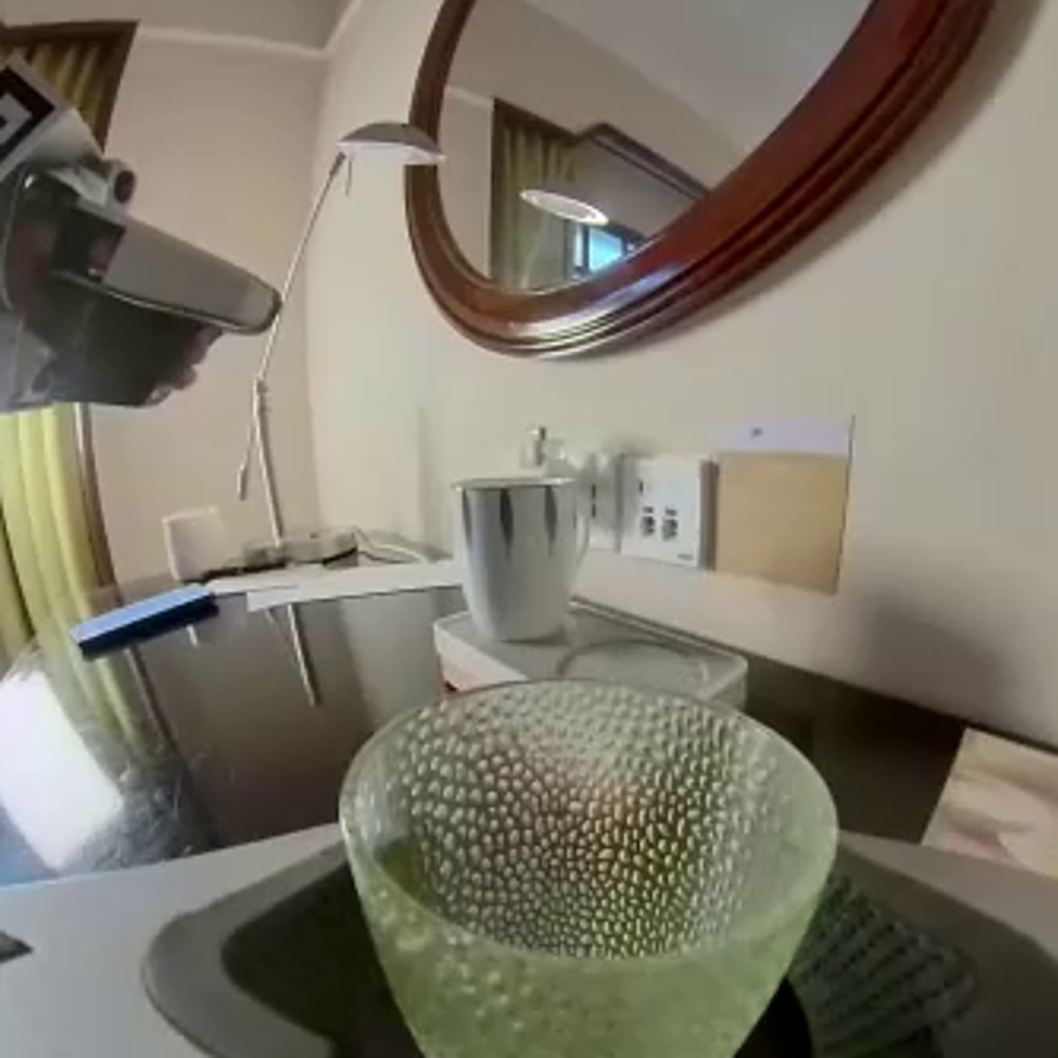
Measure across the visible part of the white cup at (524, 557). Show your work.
Real size ≈ 7.1 cm
Opposite edges: (457, 557), (581, 557)
Apparent size = 581 - 457 = 124 px
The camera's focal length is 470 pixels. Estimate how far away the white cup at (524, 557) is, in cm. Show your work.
Depth = focal length · real size / apparent size = 470 · 7.1 / 124 = 26.9 cm
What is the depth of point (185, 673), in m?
0.315
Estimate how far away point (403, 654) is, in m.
0.357
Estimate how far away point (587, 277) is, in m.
0.382
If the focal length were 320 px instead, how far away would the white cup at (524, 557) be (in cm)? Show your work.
Depth = focal length · real size / apparent size = 320 · 7.1 / 124 = 18.3 cm
